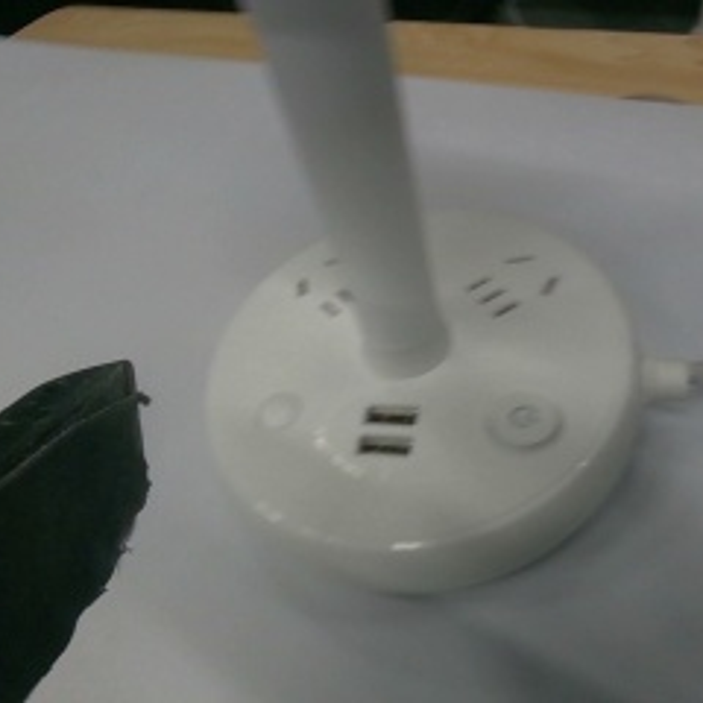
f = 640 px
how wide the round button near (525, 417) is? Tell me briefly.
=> Edge to edge, the round button near (525, 417) spans 1.6 cm.
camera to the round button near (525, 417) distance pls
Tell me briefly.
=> The camera sees the round button near (525, 417) at a depth of 14.8 cm.
